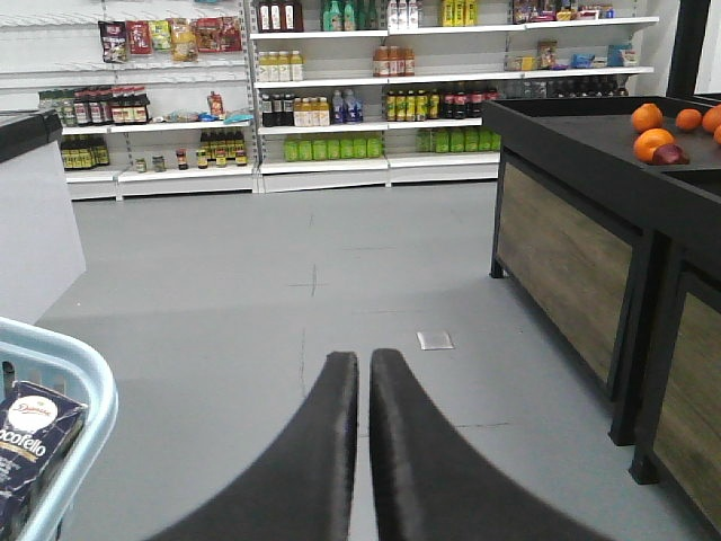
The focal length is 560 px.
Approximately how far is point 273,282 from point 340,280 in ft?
1.00

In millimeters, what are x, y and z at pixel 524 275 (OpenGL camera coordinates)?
(626, -91, -2094)

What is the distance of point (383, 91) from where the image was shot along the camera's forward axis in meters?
4.09

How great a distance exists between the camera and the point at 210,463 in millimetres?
1467

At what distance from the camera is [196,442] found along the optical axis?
1547 millimetres

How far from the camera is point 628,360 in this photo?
1.38 metres

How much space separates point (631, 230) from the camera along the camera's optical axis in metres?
1.32

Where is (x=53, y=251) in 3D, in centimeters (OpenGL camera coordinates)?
(-88.1, -0.2, -163.5)

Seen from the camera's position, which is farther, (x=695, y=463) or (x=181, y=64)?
(x=181, y=64)

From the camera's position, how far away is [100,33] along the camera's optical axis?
3778mm

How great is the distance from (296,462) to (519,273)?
7.070ft

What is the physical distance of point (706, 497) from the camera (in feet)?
3.53

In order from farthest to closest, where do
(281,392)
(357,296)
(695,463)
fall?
(357,296)
(281,392)
(695,463)

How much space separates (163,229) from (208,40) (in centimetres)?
147.1

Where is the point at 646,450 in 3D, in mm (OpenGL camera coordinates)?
(664, -458, -1290)

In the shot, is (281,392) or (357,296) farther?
(357,296)

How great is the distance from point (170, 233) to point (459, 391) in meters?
2.07

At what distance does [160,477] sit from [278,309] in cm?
92.3

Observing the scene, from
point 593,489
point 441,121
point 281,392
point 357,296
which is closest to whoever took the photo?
point 593,489

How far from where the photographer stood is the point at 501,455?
4.772ft

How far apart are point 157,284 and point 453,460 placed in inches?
103.71

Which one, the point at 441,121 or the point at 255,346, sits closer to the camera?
the point at 255,346

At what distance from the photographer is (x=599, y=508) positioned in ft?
4.22
